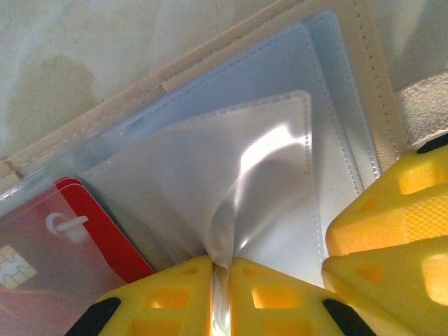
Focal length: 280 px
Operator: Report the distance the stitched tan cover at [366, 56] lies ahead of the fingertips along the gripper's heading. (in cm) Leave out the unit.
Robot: 2.2
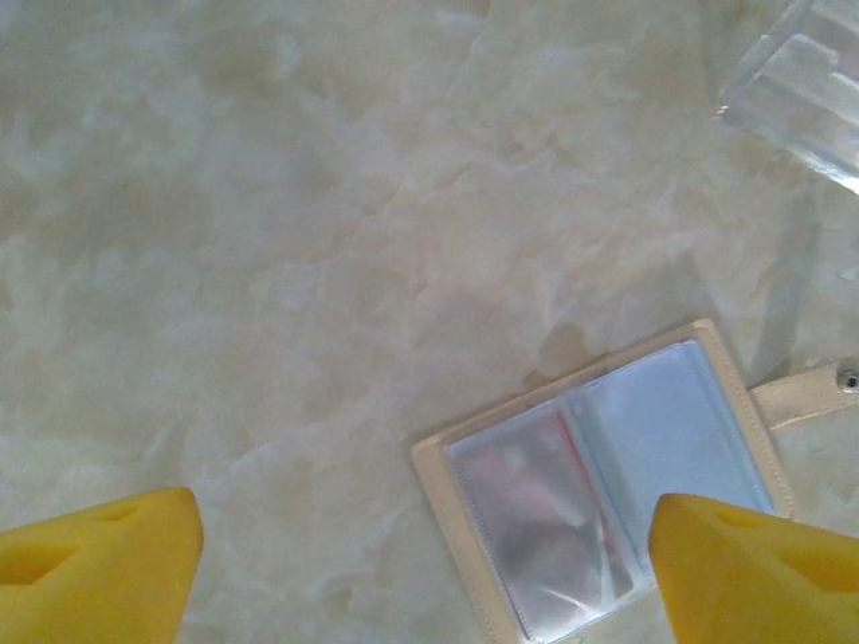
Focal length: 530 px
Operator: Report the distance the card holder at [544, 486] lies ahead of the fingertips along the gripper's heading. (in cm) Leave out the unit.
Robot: 11.9
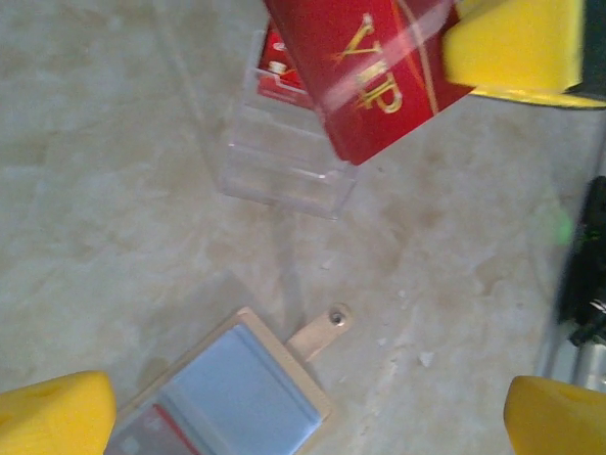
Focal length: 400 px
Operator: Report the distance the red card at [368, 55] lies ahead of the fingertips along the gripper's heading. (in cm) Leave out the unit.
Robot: 6.7
